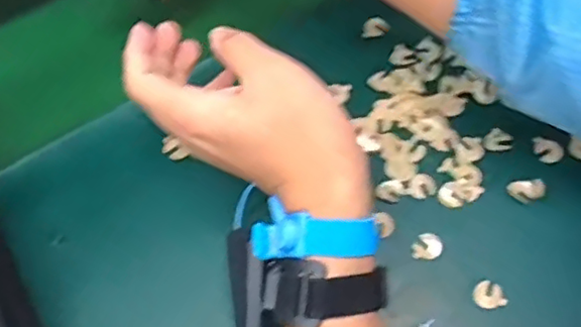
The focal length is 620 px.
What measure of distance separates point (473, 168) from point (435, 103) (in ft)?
0.191

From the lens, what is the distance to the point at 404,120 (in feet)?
1.505

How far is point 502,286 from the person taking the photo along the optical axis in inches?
16.02

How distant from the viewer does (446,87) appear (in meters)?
0.473

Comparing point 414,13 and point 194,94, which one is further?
point 414,13

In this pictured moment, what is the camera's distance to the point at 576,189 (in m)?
0.435

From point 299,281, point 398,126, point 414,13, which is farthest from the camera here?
point 398,126

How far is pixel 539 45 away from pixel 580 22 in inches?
0.93

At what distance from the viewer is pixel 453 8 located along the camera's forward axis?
1.248 feet

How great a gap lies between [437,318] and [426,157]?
11.4cm

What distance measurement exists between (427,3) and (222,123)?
15.9cm

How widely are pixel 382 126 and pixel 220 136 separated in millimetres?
166

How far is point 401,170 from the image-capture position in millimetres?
441

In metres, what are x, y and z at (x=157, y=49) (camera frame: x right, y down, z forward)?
(-0.083, -0.071, 0.389)

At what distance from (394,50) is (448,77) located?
0.046 m

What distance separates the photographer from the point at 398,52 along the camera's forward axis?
48.3 centimetres

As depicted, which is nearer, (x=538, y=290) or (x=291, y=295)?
(x=291, y=295)

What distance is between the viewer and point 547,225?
426 millimetres

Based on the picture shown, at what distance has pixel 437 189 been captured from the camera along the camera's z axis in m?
0.434

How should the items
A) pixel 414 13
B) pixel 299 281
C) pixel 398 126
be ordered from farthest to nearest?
pixel 398 126 > pixel 414 13 > pixel 299 281

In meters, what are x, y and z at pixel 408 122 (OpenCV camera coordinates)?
(0.087, -0.030, 0.458)

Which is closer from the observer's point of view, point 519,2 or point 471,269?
point 519,2

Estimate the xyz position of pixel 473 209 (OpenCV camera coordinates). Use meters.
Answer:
(0.127, 0.032, 0.428)
